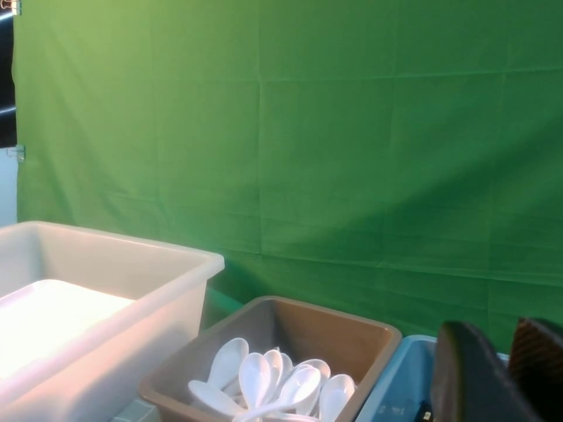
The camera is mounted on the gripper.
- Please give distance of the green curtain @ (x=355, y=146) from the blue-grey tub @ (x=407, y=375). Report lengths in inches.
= 12.0
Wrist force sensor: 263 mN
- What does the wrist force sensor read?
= 263 mN
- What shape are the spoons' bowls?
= Oval and rounded
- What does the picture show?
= White spoons sit in a brown bin between a large white bin and a blue one, with a green cloth hanging behind them.
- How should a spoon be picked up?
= Grip it gently by the handle and lift it clear of the other spoons.
